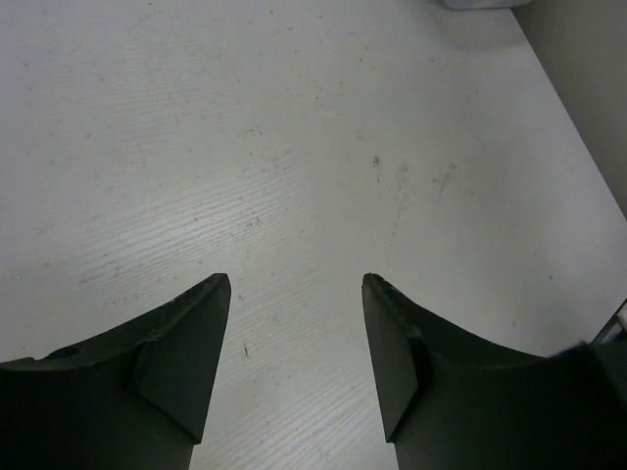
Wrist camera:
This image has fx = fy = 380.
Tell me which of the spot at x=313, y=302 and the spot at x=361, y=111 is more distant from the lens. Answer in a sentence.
Between the spot at x=313, y=302 and the spot at x=361, y=111, the greater distance from the camera belongs to the spot at x=361, y=111.

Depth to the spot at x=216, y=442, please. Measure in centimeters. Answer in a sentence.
The spot at x=216, y=442 is at a depth of 22.3 cm.

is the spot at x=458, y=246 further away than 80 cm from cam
No.

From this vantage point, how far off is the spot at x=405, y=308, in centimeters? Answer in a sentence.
The photo places the spot at x=405, y=308 at a depth of 10.3 cm.

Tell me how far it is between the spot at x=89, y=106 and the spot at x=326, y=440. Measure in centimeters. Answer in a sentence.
The actual distance between the spot at x=89, y=106 and the spot at x=326, y=440 is close to 26.6 cm.

